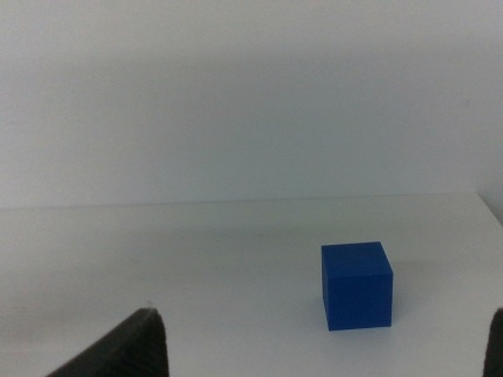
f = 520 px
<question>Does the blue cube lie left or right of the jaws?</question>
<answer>right</answer>
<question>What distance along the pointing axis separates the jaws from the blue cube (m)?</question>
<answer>0.250</answer>
